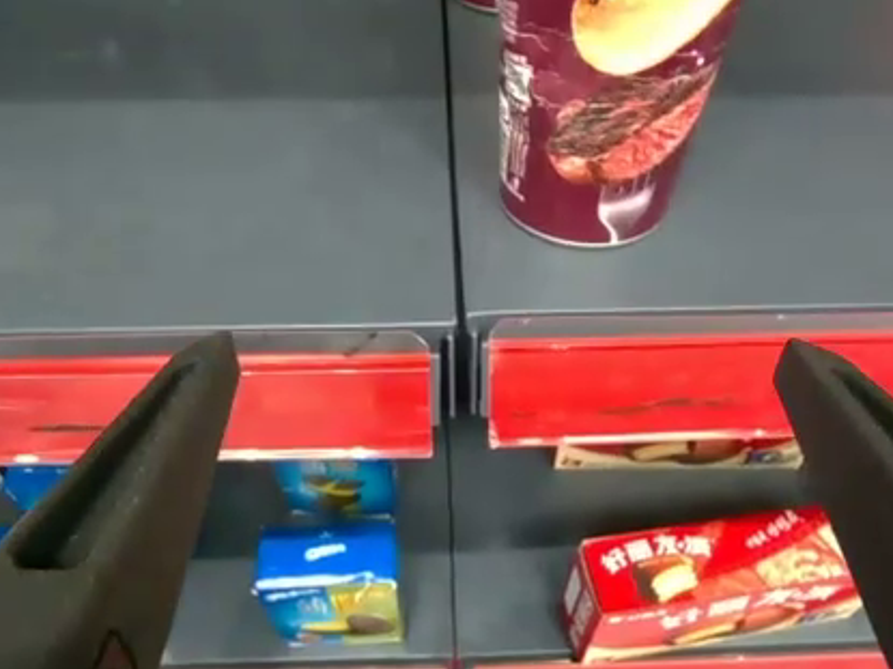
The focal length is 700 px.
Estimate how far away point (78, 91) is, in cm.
31.5
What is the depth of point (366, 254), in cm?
25.4
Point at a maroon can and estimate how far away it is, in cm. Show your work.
Position in the image: (607, 112)
Edges: (498, 120), (698, 120)
Apparent span = 698 - 498 = 200 px
Real span ~ 6.5 cm
Depth = focal length * real span / apparent span = 700 * 6.5 / 200 = 22.8 cm
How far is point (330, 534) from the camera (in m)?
0.483
